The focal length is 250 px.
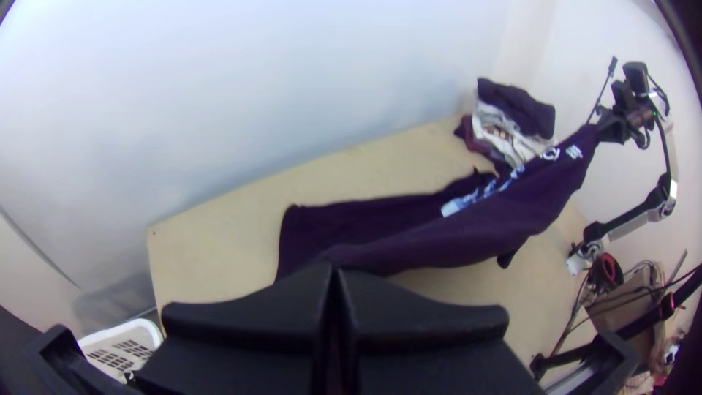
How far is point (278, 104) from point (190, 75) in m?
0.218

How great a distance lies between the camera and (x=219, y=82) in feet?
1.399

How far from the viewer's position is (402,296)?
62 millimetres

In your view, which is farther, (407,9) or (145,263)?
(145,263)

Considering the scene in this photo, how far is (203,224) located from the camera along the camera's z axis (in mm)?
524

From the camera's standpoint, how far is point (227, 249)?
490 mm

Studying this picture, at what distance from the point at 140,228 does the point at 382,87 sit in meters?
0.778

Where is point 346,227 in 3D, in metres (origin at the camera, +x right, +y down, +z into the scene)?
(0.027, 0.053, 0.523)

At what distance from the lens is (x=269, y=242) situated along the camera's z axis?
0.505m

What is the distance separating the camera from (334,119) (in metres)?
0.663

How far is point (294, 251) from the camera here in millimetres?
485

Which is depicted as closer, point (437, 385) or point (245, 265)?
point (437, 385)

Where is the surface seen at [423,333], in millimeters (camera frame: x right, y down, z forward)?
(16, 23, 38)

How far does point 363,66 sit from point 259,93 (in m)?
0.280

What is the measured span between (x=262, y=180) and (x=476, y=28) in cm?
94.7

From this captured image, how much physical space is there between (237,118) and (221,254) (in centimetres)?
29.3

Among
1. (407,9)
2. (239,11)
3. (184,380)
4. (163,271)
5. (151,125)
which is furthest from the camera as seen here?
(407,9)

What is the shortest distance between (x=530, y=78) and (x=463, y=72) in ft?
3.476

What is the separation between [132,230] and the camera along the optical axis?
501mm

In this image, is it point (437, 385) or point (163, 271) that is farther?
point (163, 271)

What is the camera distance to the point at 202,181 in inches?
21.84

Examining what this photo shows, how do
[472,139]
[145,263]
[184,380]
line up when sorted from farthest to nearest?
[472,139], [145,263], [184,380]

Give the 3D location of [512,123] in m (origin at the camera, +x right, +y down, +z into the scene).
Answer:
(0.542, -0.238, 0.596)
